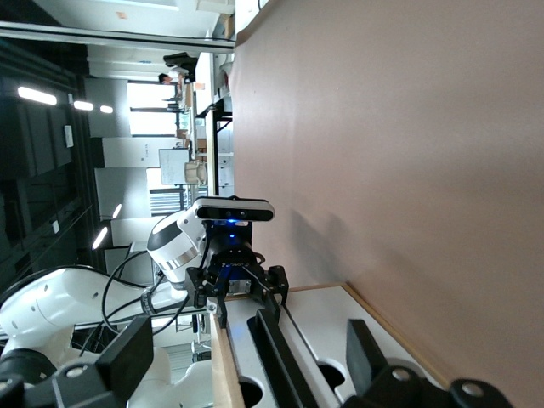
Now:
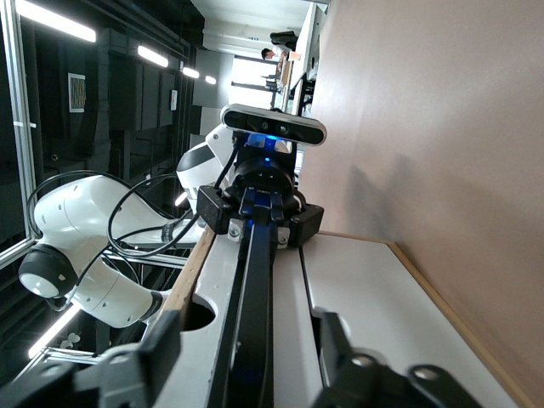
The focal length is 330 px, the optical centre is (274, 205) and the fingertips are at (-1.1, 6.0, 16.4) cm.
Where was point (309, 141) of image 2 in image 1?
[263, 219]
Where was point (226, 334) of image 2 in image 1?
[283, 402]
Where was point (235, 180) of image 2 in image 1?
[212, 259]
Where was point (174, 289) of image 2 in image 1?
[226, 378]
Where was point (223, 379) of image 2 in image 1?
out of view
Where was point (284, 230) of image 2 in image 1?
[277, 296]
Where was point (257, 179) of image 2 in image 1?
[228, 255]
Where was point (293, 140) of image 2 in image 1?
[250, 220]
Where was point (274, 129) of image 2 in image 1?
[236, 215]
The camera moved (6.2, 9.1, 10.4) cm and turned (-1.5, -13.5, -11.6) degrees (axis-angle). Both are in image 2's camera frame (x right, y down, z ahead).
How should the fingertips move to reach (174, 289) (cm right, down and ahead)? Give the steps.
Match in image 1: (226, 378)
Lens distortion: small
Without the rotation = (226, 378) rotated by (1.5, 13.5, 11.6) degrees = (272, 359)
Shift in x = 272 − 174 = 98 px
Pixels from centre = 272 − 274 = -2 px
Depth = (focal length × move right − pixels from centre × move ahead) / shift = (330 × 6.2 − (-2) × 10.4) / 98 = (2046 − (-20.8)) / 98 = 2066.8 / 98 = 21.1 cm
Right of the camera = (x − centre x) × depth / focal length = (174 − 274) × 21.1 / 330 = -6.4 cm
Down from the camera = (y − centre y) × depth / focal length = (289 − 205) × 21.1 / 330 = 5.4 cm
From the fingertips = (right, down, depth) − fingertips = (-6.4, 5.4, 21.1) − (-1.1, 6.0, 16.4) = (-5.3, -0.6, 4.7) cm
Is that point where the fingertips would close? no
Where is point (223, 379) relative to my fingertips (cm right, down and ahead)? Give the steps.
Match in image 1: out of view, so can't triangulate
Depth ≈ 14.9 cm
Right of the camera = (x − centre x) × depth / focal length = (223 − 274) × 14.9 / 330 = -2.3 cm
Down from the camera = (y − centre y) × depth / focal length = (379 − 205) × 14.9 / 330 = 7.9 cm
From the fingertips = (right, down, depth) − fingertips = (-2.3, 7.9, 14.9) − (-1.1, 6.0, 16.4) = (-1.2, 1.9, -1.5) cm
Is that point where the fingertips would close? maybe
